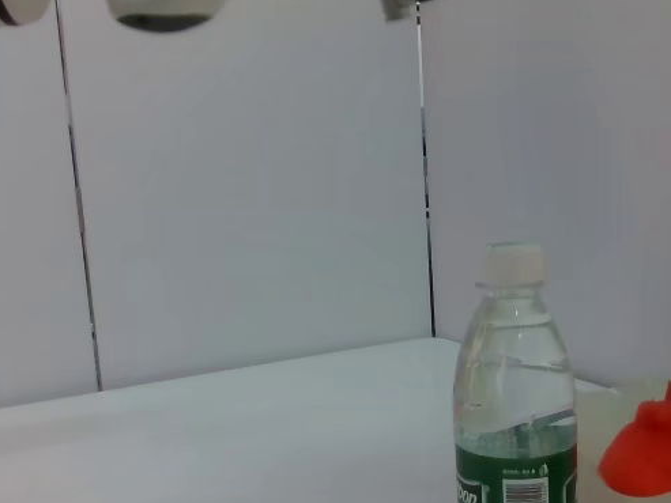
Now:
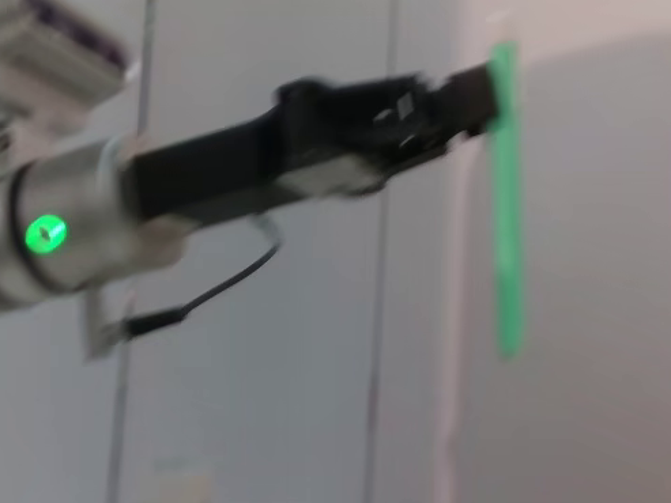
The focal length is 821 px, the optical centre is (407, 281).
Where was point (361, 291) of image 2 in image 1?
[661, 73]
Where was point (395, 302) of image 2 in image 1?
out of view
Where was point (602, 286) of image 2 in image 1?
out of view
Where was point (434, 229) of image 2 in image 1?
out of view
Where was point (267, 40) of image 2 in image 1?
out of view
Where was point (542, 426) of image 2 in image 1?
out of view
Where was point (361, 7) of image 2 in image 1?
out of view
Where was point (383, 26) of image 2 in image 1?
out of view
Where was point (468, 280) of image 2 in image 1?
out of view
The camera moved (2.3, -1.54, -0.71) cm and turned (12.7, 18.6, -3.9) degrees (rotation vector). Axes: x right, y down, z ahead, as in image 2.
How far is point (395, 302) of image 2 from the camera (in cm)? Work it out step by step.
Same point in image 1: out of view, so can't triangulate
Estimated depth ≈ 71.7 cm
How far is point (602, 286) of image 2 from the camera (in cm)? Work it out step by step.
Same point in image 1: out of view, so can't triangulate
Estimated depth ≈ 58.6 cm
